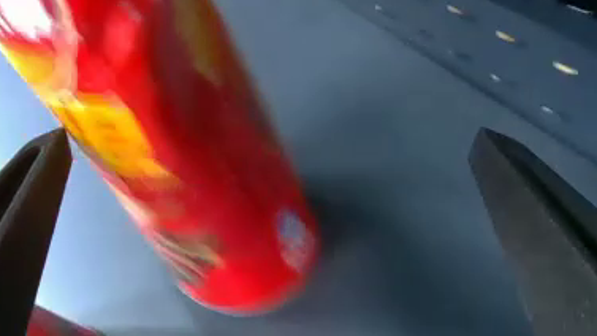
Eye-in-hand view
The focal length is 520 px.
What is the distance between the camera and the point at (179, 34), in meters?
about 0.120 meters

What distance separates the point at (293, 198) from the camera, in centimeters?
about 18.4 centimeters

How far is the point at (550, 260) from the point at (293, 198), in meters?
about 0.099 meters

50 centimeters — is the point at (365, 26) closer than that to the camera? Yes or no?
yes

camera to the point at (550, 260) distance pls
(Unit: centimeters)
about 9.7 centimeters

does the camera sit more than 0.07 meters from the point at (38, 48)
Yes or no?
yes

